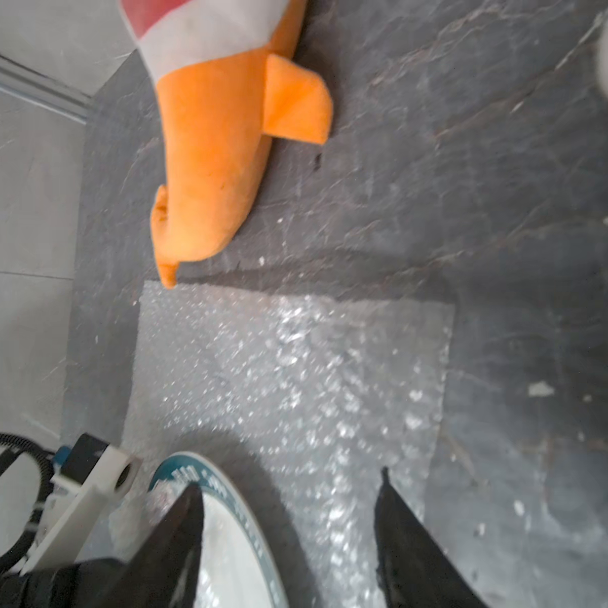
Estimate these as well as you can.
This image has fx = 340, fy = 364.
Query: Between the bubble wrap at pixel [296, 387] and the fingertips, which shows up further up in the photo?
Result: the bubble wrap at pixel [296, 387]
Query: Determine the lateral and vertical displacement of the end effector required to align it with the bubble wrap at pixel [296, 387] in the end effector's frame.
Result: left 0.2 cm, then down 3.7 cm
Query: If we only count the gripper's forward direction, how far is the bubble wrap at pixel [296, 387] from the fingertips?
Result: approx. 9.0 cm
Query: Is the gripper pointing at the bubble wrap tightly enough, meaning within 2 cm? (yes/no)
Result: no
